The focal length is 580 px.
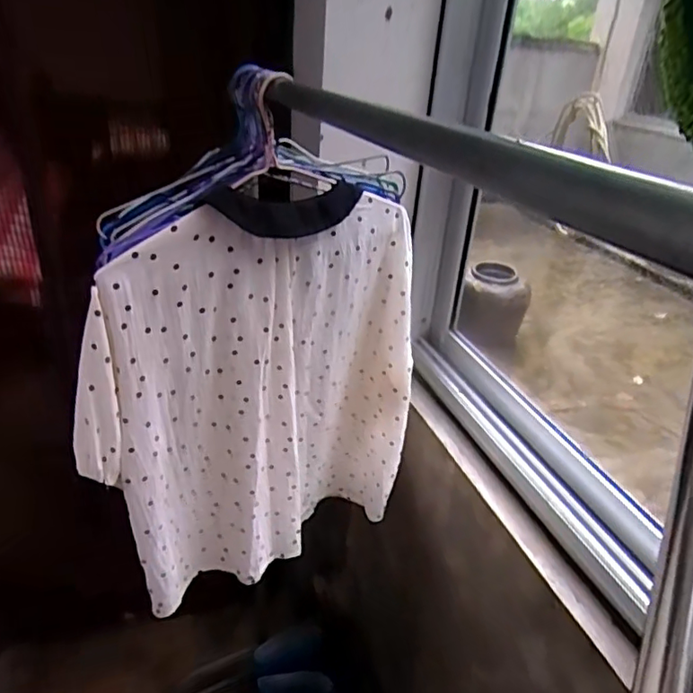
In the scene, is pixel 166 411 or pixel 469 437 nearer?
pixel 166 411

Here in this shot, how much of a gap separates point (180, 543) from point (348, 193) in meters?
0.53

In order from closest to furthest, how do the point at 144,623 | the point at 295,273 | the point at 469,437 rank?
the point at 295,273, the point at 469,437, the point at 144,623

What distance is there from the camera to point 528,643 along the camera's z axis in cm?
75.8

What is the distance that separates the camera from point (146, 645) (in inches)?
59.62

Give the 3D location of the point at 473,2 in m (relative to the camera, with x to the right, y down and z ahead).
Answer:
(0.187, -0.505, 0.846)

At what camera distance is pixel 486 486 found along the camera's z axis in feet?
2.82

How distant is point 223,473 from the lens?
2.584 ft

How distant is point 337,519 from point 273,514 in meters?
0.59

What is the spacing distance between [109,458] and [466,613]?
604mm

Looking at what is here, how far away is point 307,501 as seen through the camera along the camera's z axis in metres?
0.98

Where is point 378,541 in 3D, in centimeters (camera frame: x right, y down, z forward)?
(7.6, 46.9, 138.2)

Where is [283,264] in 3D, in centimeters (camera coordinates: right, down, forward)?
(-7.6, -9.9, 69.1)

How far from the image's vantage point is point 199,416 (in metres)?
0.73

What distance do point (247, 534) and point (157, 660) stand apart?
92.3cm

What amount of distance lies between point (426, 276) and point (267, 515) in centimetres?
53.4

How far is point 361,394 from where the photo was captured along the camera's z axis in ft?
3.01

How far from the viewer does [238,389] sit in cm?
73.9

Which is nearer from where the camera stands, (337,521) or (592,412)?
(337,521)

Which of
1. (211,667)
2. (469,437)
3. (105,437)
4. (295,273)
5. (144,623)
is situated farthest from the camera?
(144,623)

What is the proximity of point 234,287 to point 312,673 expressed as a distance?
0.95 m

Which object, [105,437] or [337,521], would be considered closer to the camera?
[105,437]

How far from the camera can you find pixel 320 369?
2.727 ft
